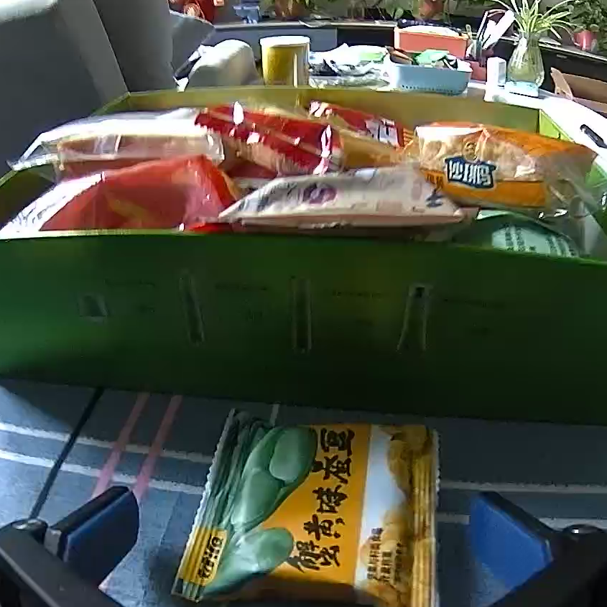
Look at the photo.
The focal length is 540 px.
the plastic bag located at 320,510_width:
67 mm
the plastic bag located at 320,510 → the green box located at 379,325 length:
57 mm
